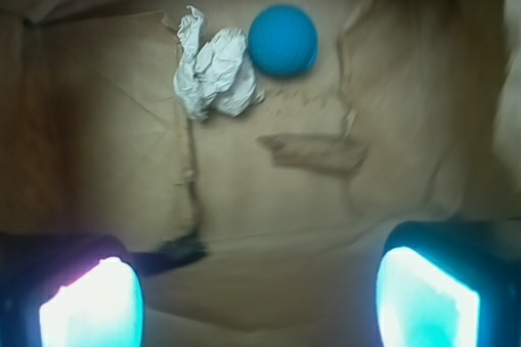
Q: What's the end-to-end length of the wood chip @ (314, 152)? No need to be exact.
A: 2 in
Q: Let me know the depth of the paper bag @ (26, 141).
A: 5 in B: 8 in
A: B
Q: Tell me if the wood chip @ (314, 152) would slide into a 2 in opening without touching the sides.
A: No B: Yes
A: B
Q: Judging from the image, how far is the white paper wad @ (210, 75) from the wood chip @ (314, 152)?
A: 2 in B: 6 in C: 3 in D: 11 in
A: C
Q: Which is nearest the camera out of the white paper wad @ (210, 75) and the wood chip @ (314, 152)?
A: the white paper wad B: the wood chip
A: A
